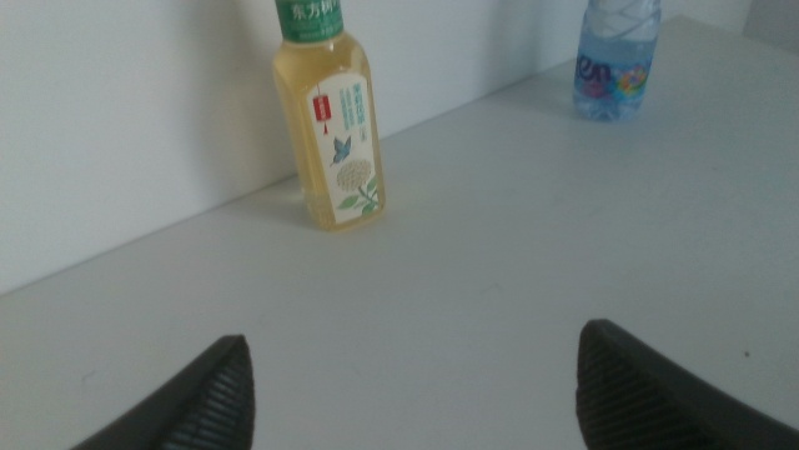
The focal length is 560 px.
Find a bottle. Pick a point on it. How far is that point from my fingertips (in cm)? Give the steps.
Where the fingertips would meet: at (418, 372), depth ≈ 11.9 cm
Bottle: at (320, 64), depth ≈ 37.4 cm
Ahead = object depth - fingertip depth = 37.4 - 11.9 = 25.5 cm
Right of the fingertips ≈ -5.6 cm
Down from the fingertips ≈ -13.7 cm
Total distance = √(ahead² + right² + down²) = √(25.5² + (-5.6)² + (-13.7)²) = 29.5 cm
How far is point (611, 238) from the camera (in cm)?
43.1
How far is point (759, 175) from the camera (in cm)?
47.4
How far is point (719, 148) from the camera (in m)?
0.509
